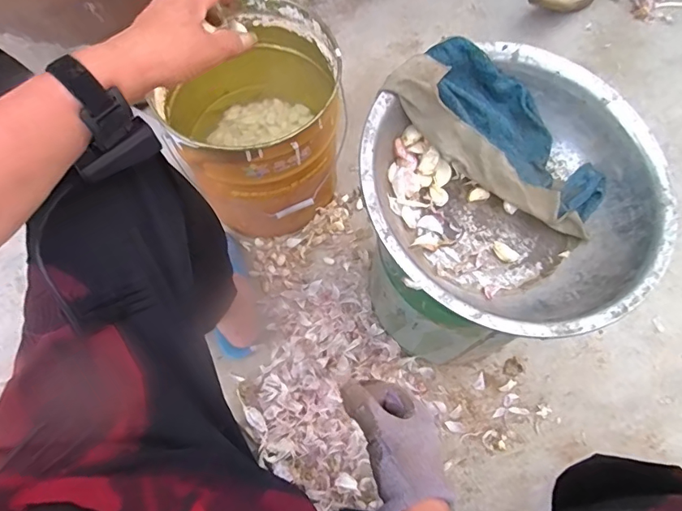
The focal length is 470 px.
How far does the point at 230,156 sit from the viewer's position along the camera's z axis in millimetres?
704

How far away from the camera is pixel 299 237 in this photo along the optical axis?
0.971 m

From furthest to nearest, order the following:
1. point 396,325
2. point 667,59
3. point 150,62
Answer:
point 667,59, point 396,325, point 150,62

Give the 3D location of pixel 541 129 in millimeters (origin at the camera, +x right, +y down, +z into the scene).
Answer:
(257, -162, 614)

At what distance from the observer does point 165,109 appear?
811mm

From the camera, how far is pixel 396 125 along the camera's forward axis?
0.584 meters

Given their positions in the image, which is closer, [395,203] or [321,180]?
[395,203]

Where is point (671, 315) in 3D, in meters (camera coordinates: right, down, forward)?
(0.661, 0.122, 0.957)

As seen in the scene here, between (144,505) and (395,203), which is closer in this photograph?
(144,505)

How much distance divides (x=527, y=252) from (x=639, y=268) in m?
0.123

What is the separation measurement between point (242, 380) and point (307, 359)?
5.08 inches

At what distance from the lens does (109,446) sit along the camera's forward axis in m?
0.395

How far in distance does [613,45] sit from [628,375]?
2.754 ft

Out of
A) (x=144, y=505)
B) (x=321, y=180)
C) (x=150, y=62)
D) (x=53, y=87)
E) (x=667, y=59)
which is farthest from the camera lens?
(x=667, y=59)

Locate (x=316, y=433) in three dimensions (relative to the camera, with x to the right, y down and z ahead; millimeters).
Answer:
(-45, 319, 830)

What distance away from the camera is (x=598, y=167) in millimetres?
603

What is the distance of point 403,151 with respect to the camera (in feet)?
1.892

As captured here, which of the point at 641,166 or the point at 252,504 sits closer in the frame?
the point at 252,504

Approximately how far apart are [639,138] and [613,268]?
0.156 m

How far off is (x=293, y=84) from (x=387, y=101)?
511mm

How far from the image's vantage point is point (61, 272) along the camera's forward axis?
405 mm

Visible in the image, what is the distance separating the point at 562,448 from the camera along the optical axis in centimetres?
85.3

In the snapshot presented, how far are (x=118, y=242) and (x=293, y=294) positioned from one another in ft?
1.752
